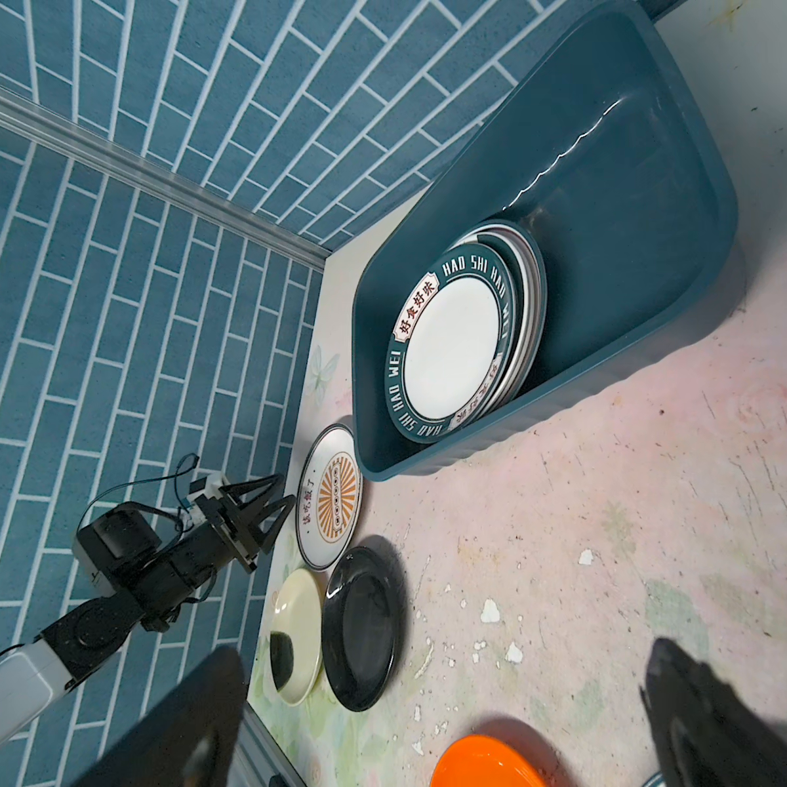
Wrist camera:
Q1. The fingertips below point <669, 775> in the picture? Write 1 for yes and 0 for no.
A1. 0.

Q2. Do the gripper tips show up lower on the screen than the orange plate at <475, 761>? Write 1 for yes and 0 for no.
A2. 0.

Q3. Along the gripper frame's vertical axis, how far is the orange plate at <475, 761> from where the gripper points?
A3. Move the gripper 27.7 centimeters down.

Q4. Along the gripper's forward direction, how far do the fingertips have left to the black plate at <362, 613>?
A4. The black plate at <362, 613>: 27.9 centimeters.

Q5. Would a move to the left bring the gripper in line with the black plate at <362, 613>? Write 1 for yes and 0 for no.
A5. 1

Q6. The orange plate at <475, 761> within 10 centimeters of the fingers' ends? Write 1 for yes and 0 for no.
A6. 0

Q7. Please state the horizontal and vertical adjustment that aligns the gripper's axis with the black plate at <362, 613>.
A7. Shift 7.6 centimeters left and 31.5 centimeters down.

